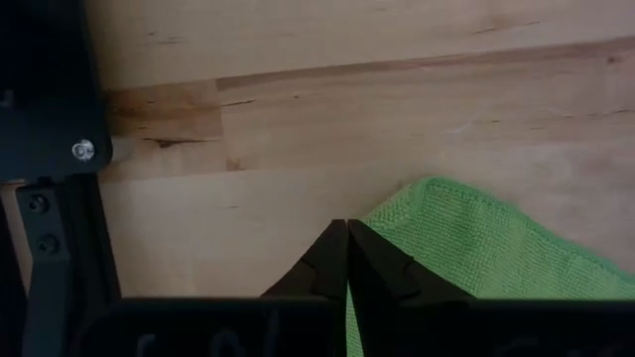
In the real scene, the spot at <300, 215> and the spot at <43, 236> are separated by 12.1 cm, point to point.
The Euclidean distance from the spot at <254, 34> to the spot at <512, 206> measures 15.3 cm.
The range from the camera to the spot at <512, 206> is 16.0 cm.
